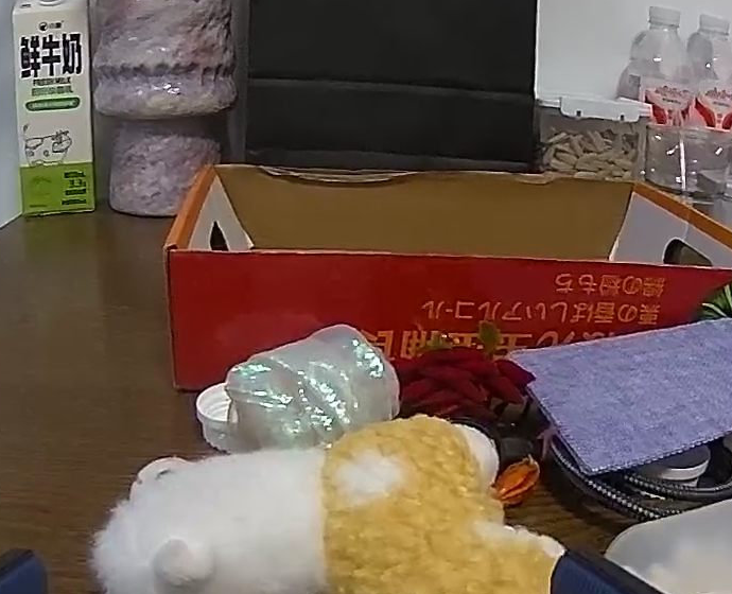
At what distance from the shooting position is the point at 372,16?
2.201 ft

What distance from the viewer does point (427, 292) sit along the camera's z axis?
14.45 inches

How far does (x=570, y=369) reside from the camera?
341mm

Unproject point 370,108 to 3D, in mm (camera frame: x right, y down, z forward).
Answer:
(6, -168, 693)

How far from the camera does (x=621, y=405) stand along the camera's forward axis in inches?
12.23

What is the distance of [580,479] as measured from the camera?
0.288 meters

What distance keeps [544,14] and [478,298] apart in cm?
51.9

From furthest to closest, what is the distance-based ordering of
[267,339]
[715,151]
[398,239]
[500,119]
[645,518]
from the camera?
[715,151] → [500,119] → [398,239] → [267,339] → [645,518]

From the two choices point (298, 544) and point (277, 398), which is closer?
point (298, 544)

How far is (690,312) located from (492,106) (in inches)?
14.06

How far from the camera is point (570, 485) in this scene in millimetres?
314

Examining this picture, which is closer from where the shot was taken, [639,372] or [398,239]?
[639,372]

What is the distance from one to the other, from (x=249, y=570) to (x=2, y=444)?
18.0 centimetres

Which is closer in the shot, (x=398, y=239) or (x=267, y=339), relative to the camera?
(x=267, y=339)

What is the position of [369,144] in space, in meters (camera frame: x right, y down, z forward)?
(0.004, -0.136, 0.701)

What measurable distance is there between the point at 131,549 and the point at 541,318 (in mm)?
239

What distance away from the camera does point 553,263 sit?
368 mm

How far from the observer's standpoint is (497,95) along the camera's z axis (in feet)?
2.261

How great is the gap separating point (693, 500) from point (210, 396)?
207 mm

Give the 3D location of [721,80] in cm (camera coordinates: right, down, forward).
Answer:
(38.2, -23.6, 76.7)

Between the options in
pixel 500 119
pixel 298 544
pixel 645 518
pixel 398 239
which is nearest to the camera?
pixel 298 544

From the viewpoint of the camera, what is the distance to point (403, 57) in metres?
0.681
